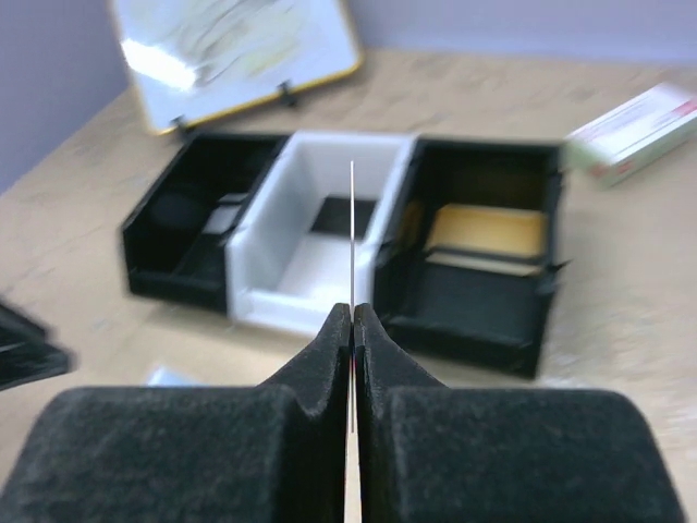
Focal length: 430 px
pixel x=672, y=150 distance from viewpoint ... 39.6 cm
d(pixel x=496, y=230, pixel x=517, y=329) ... 9.6 cm
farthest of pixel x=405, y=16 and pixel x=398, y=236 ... pixel x=405, y=16
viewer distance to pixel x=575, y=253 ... 35.6 cm
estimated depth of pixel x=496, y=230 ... 37.9 cm
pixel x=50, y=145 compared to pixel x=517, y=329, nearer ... pixel x=517, y=329
